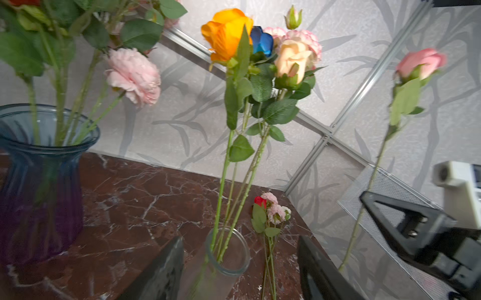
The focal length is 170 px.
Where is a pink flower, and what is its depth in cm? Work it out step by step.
Location: (134, 75)
Edges: (123, 89), (146, 58)
Apparent size = √((146 − 123)² + (89 − 58)²) = 39 px
Real size ≈ 5.2 cm
Distance from the camera = focal length × real size / apparent size = 170 × 5.2 / 39 = 22.7 cm
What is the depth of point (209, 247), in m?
0.22
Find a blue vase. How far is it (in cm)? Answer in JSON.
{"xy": [40, 193], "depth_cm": 23.1}
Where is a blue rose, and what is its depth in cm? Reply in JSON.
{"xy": [263, 41], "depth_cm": 25.7}
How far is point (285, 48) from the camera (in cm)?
22.3
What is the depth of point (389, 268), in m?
0.57
